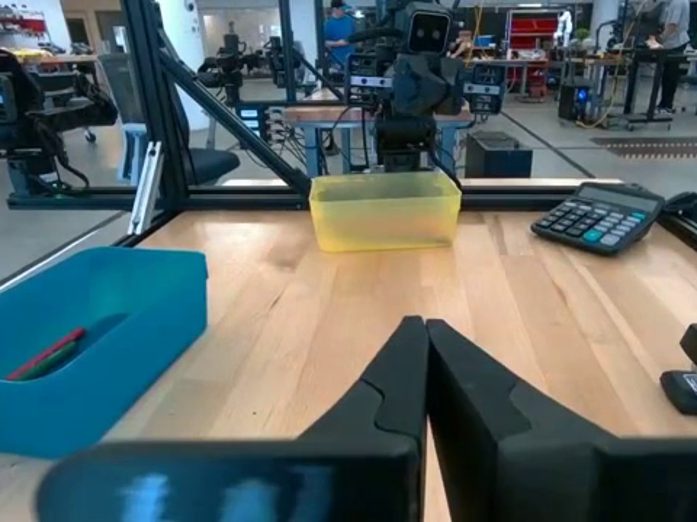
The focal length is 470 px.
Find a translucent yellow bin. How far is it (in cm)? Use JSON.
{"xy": [378, 210], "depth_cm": 57.6}
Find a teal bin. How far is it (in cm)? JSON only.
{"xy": [125, 292], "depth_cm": 44.1}
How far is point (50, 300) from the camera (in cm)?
39.0
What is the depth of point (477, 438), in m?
0.072
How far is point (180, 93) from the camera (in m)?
0.706
